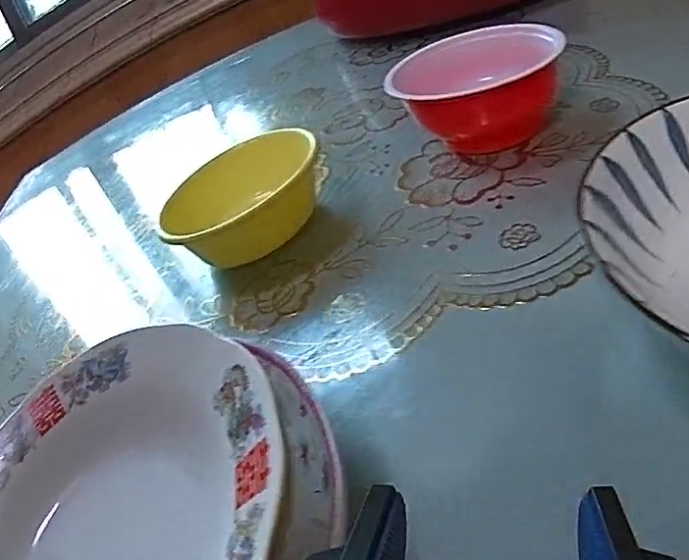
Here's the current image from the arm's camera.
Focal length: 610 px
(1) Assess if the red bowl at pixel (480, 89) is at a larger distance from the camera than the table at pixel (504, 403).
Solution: Yes
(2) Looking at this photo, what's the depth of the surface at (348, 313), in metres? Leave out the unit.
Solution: 0.309
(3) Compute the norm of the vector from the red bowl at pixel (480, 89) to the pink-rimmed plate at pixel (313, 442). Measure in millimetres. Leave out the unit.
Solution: 217
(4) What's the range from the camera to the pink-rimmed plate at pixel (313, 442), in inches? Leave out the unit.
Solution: 8.0
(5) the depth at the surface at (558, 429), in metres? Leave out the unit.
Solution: 0.208
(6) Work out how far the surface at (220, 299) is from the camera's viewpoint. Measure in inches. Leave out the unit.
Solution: 14.5
